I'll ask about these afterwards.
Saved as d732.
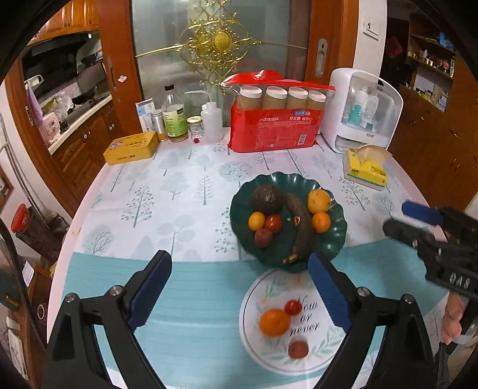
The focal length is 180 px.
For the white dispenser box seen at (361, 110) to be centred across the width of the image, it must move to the left.
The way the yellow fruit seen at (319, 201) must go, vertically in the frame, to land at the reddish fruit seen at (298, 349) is down.
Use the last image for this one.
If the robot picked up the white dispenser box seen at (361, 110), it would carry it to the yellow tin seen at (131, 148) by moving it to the left in the frame.
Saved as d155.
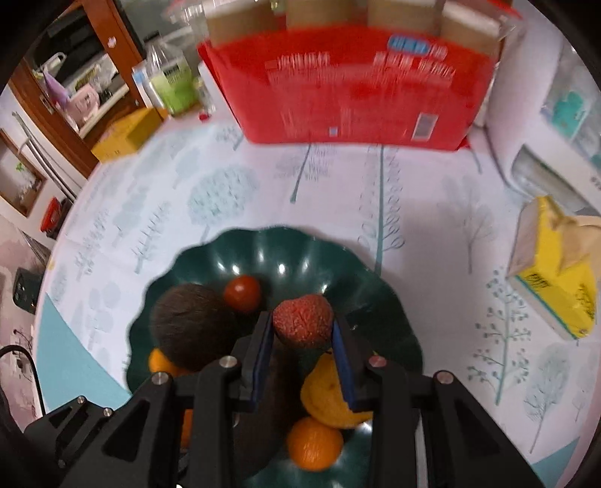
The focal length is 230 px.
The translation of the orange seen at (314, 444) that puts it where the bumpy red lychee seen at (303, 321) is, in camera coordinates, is 6 mm left, 79 mm up and 5 mm forward.
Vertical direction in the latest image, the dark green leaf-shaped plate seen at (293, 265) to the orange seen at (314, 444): down.
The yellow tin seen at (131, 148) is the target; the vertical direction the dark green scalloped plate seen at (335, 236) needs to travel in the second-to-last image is up.
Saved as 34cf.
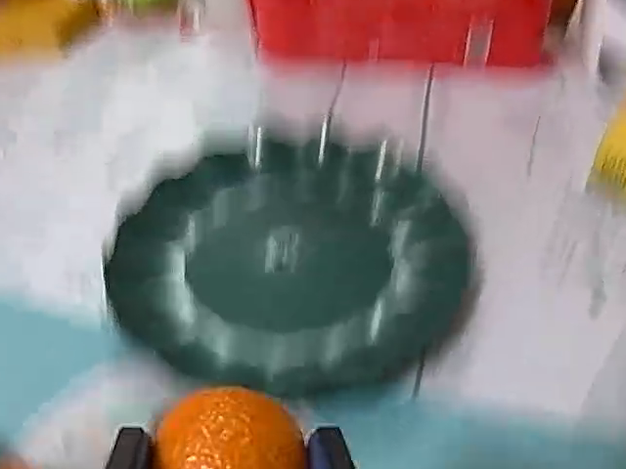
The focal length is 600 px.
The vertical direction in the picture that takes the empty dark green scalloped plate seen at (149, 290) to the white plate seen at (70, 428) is down.
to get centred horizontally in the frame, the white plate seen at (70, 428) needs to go right.
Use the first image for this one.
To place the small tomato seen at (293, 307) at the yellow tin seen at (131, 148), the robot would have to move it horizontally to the left in the image.
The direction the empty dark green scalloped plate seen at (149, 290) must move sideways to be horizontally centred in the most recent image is right.
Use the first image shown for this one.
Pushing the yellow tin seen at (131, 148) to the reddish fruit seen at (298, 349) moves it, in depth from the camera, closer
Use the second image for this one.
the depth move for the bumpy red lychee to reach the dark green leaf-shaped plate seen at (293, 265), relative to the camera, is farther
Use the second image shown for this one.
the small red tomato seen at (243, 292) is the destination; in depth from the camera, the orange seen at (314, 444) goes farther
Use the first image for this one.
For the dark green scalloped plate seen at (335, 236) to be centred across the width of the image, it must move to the left.
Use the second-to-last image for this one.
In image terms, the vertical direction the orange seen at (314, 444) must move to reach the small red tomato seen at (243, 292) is up.
